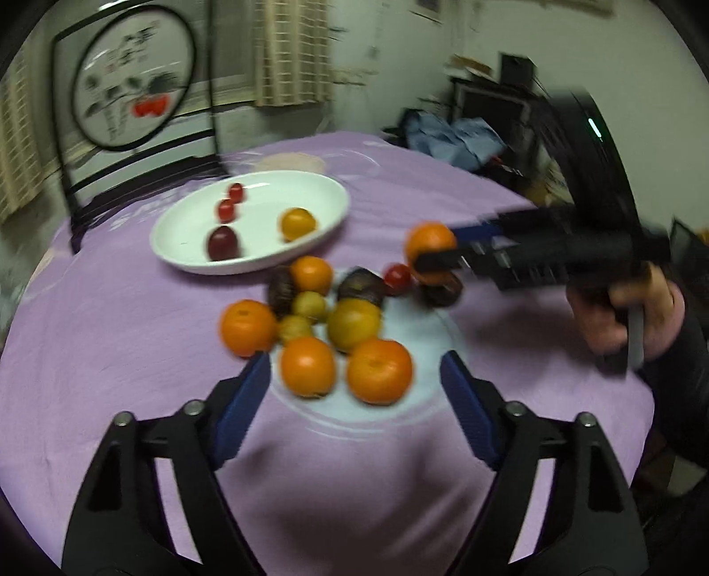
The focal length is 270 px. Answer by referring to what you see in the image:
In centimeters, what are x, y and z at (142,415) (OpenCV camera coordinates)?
(-15.4, 9.7, 13.5)

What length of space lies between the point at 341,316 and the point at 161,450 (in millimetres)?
140

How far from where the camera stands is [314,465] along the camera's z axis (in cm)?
13.1

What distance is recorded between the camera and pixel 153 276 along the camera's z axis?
0.248 m

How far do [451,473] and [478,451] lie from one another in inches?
3.31

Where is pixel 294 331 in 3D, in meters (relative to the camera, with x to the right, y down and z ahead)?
(-0.041, 0.035, 0.185)

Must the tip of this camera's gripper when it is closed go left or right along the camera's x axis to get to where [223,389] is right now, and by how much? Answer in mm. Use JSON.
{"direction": "left", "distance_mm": 46}

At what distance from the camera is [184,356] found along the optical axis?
18.0cm

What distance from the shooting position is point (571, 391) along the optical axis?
0.155 metres

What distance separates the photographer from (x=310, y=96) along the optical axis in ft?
2.977

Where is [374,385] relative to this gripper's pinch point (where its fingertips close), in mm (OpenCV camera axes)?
(12, 25, 18)

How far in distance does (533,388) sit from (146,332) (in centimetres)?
32.8

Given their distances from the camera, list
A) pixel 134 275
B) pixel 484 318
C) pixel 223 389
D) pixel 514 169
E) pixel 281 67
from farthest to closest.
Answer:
pixel 514 169 > pixel 281 67 > pixel 134 275 > pixel 484 318 > pixel 223 389

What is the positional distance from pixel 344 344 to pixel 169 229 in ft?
0.920

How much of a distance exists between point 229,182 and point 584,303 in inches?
18.42

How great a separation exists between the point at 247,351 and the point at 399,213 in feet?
0.890

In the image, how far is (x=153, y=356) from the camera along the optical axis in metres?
0.174

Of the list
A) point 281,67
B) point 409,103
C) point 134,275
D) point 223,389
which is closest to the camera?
point 223,389

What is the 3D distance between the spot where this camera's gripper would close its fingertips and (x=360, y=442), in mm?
63

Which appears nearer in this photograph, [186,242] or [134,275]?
[134,275]

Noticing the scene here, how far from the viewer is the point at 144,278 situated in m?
0.245

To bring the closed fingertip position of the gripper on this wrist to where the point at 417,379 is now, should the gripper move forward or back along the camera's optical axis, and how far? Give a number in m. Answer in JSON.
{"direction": "forward", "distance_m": 0.048}

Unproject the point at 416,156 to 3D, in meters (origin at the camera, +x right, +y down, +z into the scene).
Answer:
(0.146, -0.294, 0.581)

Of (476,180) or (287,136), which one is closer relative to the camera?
(476,180)

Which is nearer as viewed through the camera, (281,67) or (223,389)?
(223,389)

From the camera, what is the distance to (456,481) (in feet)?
0.393

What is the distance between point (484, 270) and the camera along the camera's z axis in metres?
0.138
